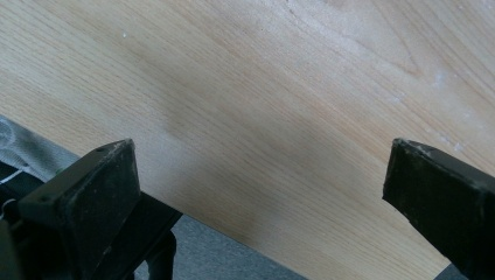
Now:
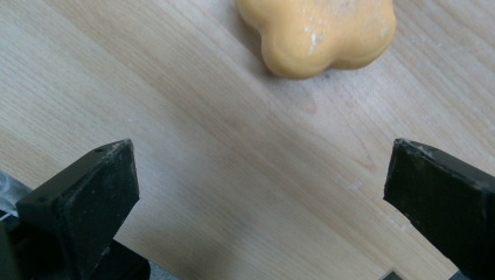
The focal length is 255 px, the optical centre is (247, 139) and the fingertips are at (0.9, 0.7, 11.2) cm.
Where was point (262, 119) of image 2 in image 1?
[279, 19]
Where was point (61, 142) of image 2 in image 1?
[51, 71]
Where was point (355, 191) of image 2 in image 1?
[397, 104]
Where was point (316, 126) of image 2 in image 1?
[346, 24]
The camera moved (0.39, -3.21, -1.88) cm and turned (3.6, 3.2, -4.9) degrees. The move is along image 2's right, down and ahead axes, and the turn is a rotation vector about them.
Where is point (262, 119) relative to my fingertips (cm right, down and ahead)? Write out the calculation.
Match in image 1: (279, 19)
Lens distortion: small
Corrected for the turn = (279, 19) rotated by (-3.6, -3.2, 4.9) degrees = (273, 41)
Parallax in y = 41 - 119 = -78 px
Pixels from centre = 41 - 139 = -98 px
Depth = (focal length * move down - pixels from centre * move ahead) / parallax = (255 * (-3.21) - (-98) * (-1.88)) / (-78) = (-818.55 - 184.24) / (-78) = -1002.79 / (-78) = 12.9 cm
Right of the camera = (x - centre x) * depth / focal length = (262 - 247) * 12.9 / 255 = 0.8 cm
Down from the camera = (y - centre y) * depth / focal length = (119 - 139) * 12.9 / 255 = -1.0 cm
Offset = (right, down, depth) - fingertips = (0.8, -1.0, 12.9) - (0.9, 0.7, 11.2) = (-0.1, -1.7, 1.7) cm
Is that point where the fingertips would close? no
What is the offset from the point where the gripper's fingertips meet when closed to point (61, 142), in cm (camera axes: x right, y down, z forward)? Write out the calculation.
Match in image 1: (51, 71)
Lens distortion: small
Corrected for the turn = (51, 71) rotated by (-3.6, -3.2, 4.9) degrees = (37, 68)
Parallax in y = 68 - 142 = -74 px
Pixels from centre = 68 - 139 = -71 px
Depth = (focal length * move down - pixels from centre * move ahead) / parallax = (255 * (-3.21) - (-71) * (-1.88)) / (-74) = (-818.55 - 133.48) / (-74) = -952.03 / (-74) = 12.9 cm
Right of the camera = (x - centre x) * depth / focal length = (61 - 247) * 12.9 / 255 = -9.4 cm
Down from the camera = (y - centre y) * depth / focal length = (142 - 139) * 12.9 / 255 = 0.2 cm
Offset = (right, down, depth) - fingertips = (-9.4, 0.2, 12.9) - (0.9, 0.7, 11.2) = (-10.3, -0.5, 1.7) cm
Is that point where the fingertips would close? no
